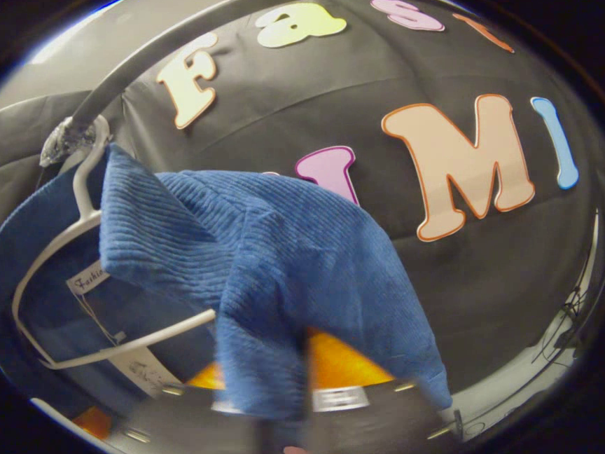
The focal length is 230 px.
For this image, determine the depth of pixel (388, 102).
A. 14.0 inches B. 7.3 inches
A
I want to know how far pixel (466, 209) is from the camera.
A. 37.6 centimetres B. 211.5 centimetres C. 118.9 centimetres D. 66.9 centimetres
A
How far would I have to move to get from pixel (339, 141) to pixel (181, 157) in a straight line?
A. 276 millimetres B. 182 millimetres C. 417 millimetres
C
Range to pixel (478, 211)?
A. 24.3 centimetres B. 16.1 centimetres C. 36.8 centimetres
C
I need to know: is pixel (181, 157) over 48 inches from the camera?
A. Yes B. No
B
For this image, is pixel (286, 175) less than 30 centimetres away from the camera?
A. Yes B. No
B
